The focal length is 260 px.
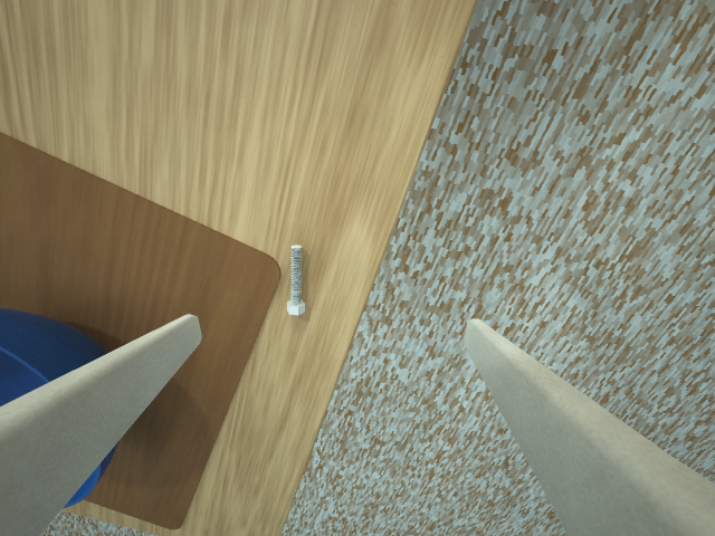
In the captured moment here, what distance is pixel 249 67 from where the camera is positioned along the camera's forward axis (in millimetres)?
159

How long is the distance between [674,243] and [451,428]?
1.18 metres

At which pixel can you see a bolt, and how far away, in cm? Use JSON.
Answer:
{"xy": [296, 302], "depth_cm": 19.9}

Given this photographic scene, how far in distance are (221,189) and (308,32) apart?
112 mm

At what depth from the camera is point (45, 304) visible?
0.733 feet

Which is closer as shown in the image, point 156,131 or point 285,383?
point 156,131

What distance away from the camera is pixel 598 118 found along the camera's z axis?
0.83 m

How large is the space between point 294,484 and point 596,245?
1.22m

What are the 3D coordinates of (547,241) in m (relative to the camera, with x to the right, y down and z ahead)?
(0.716, -0.099, 0.962)

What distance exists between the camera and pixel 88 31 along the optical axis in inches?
6.21

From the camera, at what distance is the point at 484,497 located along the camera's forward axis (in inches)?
56.77

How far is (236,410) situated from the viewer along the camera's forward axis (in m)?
0.25

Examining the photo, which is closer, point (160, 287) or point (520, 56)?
point (160, 287)

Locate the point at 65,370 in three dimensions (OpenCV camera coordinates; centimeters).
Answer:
(-19.7, 6.9, 17.3)

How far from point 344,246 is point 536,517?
7.204 feet

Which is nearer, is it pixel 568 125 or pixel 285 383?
pixel 285 383

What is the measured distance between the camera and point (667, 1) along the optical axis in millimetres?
725

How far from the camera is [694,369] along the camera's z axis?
1099 millimetres
